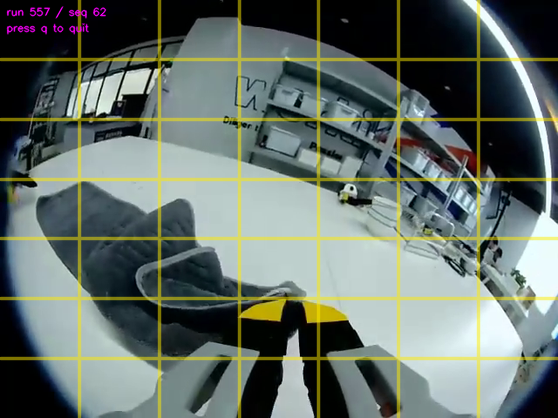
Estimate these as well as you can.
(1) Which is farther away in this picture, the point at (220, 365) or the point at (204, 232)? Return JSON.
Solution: {"result": "point at (204, 232)"}
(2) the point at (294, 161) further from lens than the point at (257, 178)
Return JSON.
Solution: {"result": true}
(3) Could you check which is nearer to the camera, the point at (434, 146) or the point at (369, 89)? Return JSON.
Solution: {"result": "point at (369, 89)"}
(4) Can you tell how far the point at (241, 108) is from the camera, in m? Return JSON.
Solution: {"result_m": 2.19}
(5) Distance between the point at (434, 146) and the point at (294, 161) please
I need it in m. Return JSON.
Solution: {"result_m": 2.24}
